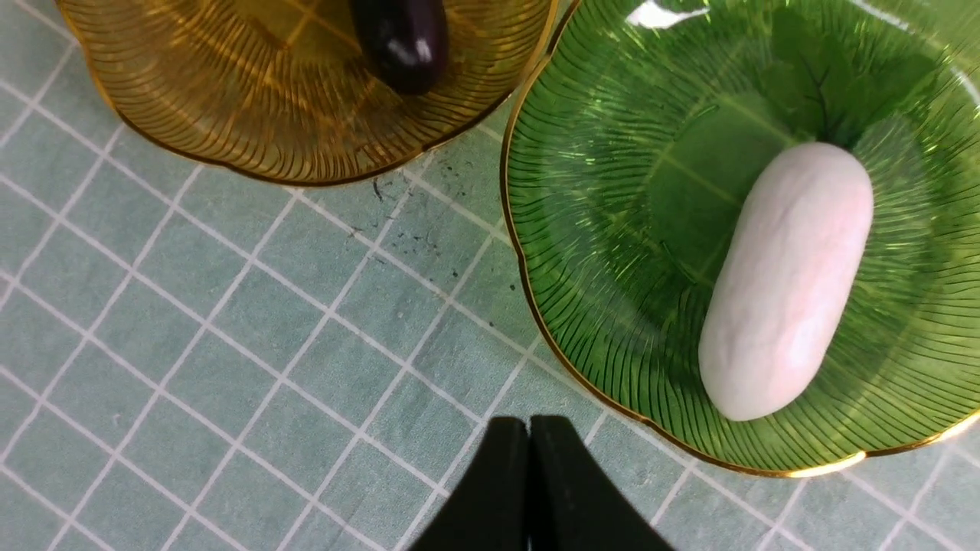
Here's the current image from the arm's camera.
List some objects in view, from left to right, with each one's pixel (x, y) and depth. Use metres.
1. amber glass plate: [282, 91]; 0.356 m
2. dark purple eggplant: [404, 44]; 0.319 m
3. green glass plate: [633, 150]; 0.345 m
4. white radish: [782, 289]; 0.293 m

